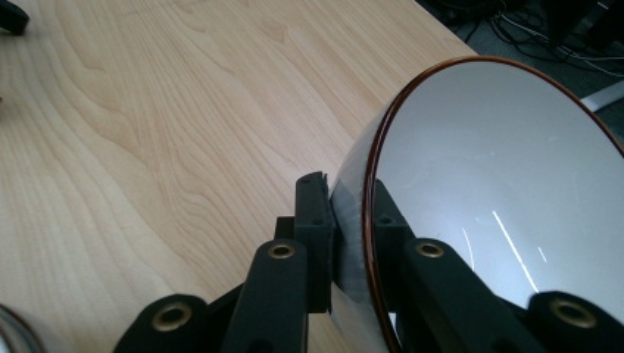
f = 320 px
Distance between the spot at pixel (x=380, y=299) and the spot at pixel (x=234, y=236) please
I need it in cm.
16.0 cm.

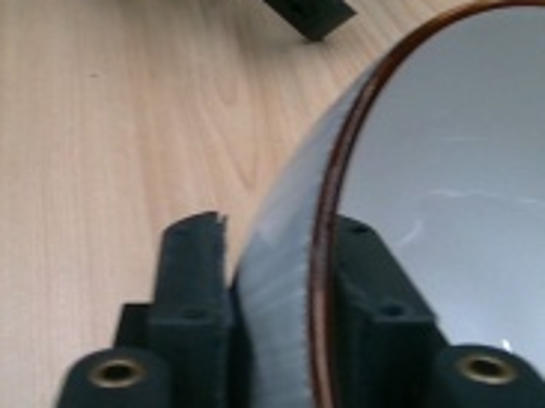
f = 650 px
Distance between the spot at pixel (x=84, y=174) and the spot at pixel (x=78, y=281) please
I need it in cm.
5.2 cm.

